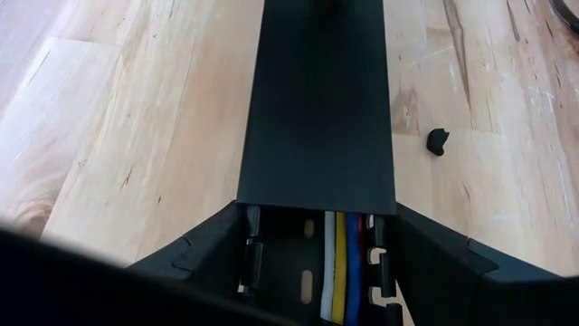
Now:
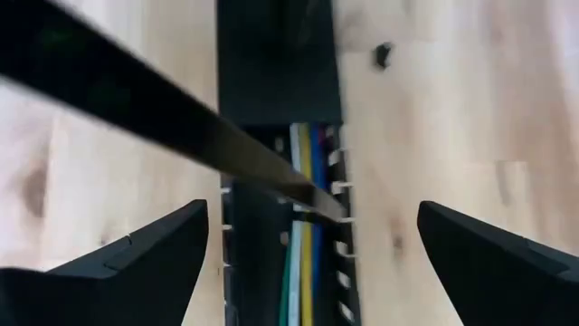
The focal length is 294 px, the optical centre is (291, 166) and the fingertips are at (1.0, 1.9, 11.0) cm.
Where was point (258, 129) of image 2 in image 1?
[285, 208]
